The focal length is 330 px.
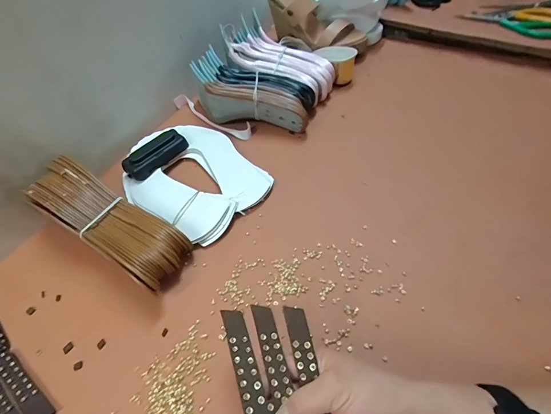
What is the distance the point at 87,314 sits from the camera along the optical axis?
0.42m

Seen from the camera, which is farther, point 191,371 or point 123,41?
point 123,41

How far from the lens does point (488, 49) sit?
64.6 cm

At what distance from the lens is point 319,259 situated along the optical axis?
0.43 metres

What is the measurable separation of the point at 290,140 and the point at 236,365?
0.40 metres

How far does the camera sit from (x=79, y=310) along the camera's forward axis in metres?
0.42

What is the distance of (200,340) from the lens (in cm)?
38.0

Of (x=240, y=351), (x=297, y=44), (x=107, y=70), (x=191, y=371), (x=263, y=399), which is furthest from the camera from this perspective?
(x=297, y=44)

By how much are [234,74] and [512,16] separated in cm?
56.8

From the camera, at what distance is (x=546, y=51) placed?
22.96 inches

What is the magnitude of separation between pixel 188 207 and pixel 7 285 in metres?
0.26

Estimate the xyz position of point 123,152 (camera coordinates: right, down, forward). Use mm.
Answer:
(-263, -94, 573)

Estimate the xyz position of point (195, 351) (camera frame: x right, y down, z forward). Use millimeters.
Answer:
(-90, 164, 374)

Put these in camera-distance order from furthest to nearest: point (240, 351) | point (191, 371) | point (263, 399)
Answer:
point (191, 371) → point (240, 351) → point (263, 399)

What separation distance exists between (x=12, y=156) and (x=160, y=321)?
30.6 cm

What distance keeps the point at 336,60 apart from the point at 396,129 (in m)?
0.38

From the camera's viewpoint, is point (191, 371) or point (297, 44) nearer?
point (191, 371)

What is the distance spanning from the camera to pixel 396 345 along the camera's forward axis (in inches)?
14.04

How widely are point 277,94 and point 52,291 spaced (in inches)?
17.34

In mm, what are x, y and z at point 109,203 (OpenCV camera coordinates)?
(-224, -4, 446)

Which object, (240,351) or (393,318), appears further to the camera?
(393,318)

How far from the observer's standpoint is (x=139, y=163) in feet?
1.71

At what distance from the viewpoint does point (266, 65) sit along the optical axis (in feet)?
1.97
